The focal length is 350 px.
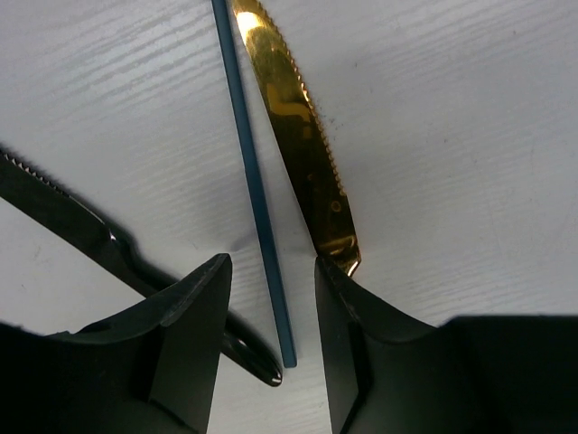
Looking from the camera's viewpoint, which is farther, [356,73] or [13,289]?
[13,289]

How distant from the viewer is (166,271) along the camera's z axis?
0.160m

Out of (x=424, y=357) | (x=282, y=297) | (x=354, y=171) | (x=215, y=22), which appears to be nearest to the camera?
(x=424, y=357)

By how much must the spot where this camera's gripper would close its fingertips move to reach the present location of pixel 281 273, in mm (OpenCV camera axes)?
(4, 6, 10)

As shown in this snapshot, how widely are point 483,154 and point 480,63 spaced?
0.033 metres

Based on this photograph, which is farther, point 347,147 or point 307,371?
point 307,371

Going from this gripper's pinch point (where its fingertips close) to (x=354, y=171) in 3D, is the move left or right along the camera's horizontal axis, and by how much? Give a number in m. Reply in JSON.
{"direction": "right", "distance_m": 0.033}

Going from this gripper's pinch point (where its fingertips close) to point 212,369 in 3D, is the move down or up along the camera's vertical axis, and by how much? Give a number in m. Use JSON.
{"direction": "down", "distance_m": 0.032}

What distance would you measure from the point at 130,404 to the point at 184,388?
0.027 metres

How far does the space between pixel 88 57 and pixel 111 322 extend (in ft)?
0.325

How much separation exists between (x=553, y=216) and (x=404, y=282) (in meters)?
0.067

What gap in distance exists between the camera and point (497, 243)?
15.2 centimetres

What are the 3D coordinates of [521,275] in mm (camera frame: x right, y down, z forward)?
(107, 24, 159)

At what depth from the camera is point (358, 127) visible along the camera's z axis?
13.4 cm

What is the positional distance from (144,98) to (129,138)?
1.7cm

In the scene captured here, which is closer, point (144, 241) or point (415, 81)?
point (415, 81)

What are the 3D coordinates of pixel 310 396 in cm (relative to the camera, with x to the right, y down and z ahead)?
(1.3, 9.4, 19.0)

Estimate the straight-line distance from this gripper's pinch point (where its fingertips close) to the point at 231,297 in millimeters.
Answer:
31

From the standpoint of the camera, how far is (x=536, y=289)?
0.530 feet

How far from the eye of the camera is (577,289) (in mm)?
161

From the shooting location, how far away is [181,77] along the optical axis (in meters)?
0.127

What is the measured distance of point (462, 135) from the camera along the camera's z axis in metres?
0.134

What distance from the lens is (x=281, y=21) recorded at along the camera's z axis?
12.0 cm

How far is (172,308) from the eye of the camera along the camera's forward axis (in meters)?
0.087

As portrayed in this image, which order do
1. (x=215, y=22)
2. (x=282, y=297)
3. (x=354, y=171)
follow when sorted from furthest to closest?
(x=282, y=297)
(x=354, y=171)
(x=215, y=22)

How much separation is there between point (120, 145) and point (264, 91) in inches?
2.36

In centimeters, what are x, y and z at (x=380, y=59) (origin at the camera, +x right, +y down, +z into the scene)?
(3.4, -5.8, 12.4)
